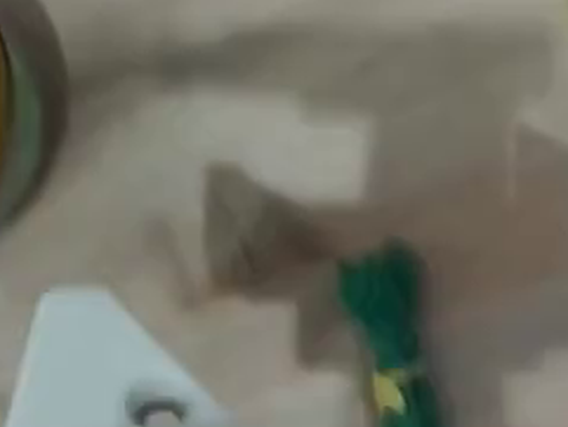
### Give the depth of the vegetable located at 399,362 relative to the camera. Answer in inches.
14.9 in

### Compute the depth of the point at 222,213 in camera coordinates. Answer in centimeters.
39.9 cm

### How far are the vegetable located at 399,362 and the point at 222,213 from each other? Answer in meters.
0.105 m

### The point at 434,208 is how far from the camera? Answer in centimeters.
39.6 cm

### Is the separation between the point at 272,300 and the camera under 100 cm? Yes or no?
Yes

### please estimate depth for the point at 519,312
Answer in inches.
15.5 in

